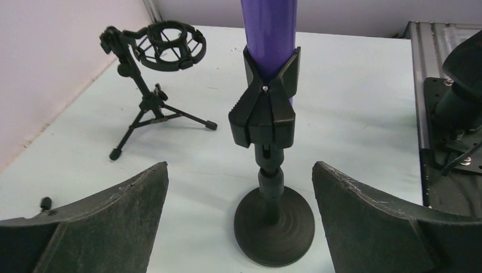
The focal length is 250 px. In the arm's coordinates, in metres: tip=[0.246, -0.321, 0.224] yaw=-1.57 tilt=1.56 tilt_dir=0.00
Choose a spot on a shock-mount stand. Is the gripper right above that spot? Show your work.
Shock-mount stand: pixel (116, 39)
Going straight down, the gripper lands at: (265, 254)
Error right in the picture: about -0.175 m
Error up in the picture: about 0.234 m
Picture right, in the arm's axes = (cos(yaw), sin(yaw)) = (cos(-1.57), sin(-1.57)) = (0.001, -1.000)
Picture up, in the arm's axes = (-sin(yaw), cos(yaw)) = (1.000, 0.001)
Move = error right * picture right + error up * picture up = -0.175 * (0.001, -1.000) + 0.234 * (1.000, 0.001) = (0.234, 0.175) m
Goal = tip + move = (0.246, -0.321) + (0.234, 0.175) = (0.480, -0.146) m
Length of the move = sqrt(0.234^2 + 0.175^2) = 0.292 m
Lined up (within 0.02 m)? 0.292 >= 0.02, so no
